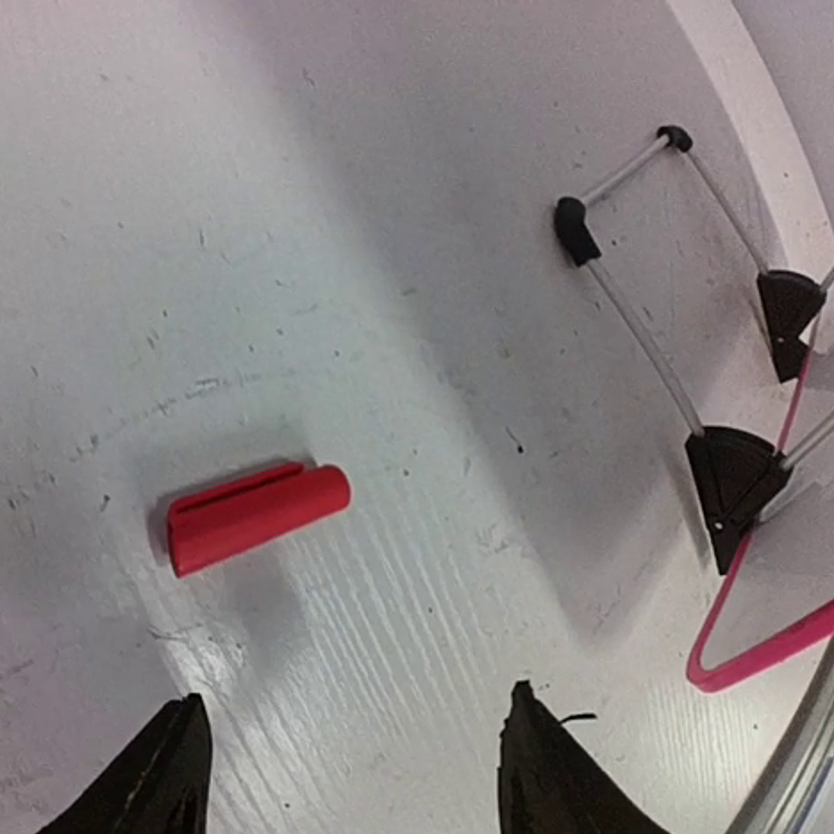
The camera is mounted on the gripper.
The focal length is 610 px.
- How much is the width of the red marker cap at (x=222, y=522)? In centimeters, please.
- 1.5cm
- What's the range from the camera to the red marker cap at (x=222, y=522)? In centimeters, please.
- 12.2cm
